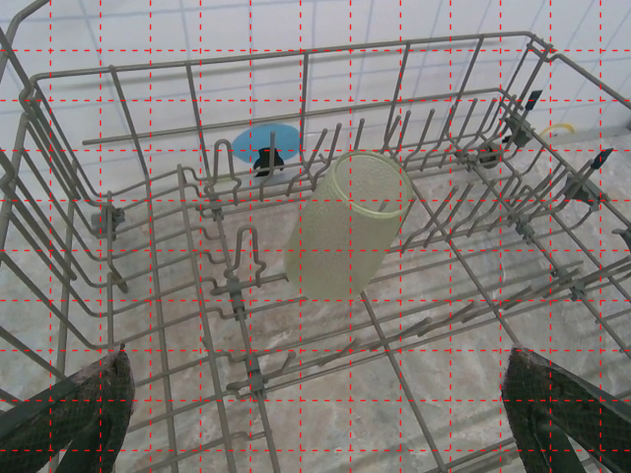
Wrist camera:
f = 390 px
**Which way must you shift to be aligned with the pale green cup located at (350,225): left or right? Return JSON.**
{"result": "right"}

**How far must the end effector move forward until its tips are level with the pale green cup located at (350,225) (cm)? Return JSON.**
{"result_cm": 15.8}

